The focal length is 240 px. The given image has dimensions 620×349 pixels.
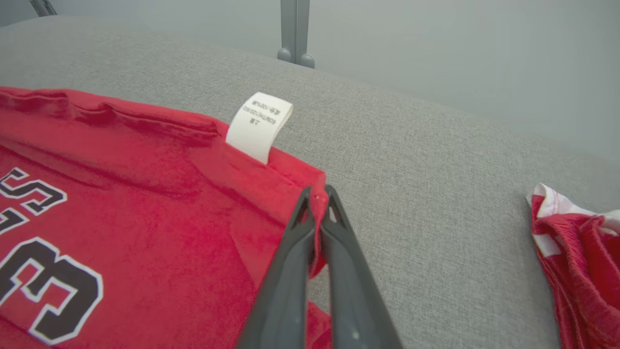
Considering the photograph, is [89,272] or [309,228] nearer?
[309,228]

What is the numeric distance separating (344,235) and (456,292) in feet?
0.456

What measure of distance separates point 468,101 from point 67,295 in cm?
70.1

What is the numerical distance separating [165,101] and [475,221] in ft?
1.045

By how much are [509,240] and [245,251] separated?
0.677 feet

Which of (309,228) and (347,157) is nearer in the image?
(309,228)

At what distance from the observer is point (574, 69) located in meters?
0.433

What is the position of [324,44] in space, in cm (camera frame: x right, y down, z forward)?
(3.7, -32.0, 58.9)

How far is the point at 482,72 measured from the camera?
50.0 cm

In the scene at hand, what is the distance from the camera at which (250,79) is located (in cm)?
29.5

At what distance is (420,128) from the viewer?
27.1 centimetres

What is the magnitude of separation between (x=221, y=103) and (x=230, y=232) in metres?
0.156

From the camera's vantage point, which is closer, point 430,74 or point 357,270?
point 357,270

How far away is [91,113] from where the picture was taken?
15.3 cm

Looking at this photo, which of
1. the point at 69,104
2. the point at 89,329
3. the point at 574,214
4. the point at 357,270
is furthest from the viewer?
the point at 574,214

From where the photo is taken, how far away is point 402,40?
1.694ft

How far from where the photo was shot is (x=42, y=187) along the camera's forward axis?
0.577 feet

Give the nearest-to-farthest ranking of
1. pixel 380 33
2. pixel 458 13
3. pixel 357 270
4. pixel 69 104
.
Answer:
pixel 357 270 < pixel 69 104 < pixel 458 13 < pixel 380 33

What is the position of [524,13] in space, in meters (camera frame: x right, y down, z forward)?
(0.386, -0.288, 0.408)

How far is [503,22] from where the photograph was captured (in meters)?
0.429

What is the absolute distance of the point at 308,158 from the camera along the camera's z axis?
0.219 meters

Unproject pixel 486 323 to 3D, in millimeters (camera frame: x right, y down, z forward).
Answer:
(115, 98, 152)

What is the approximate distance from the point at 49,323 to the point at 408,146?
0.990 ft
